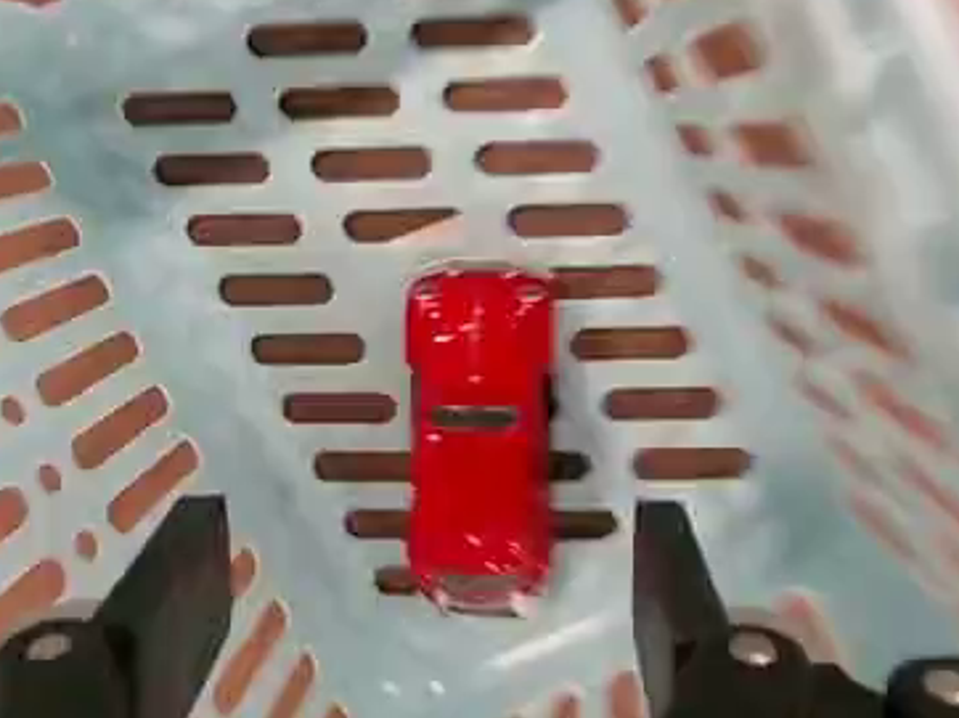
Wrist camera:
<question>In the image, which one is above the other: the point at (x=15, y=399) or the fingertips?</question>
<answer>In the image, the point at (x=15, y=399) is above the fingertips.</answer>
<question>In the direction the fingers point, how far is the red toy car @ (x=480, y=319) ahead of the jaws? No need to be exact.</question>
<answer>The red toy car: 15 centimetres.</answer>
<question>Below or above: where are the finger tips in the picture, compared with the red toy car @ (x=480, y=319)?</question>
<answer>In the picture, the finger tips are below the red toy car @ (x=480, y=319).</answer>
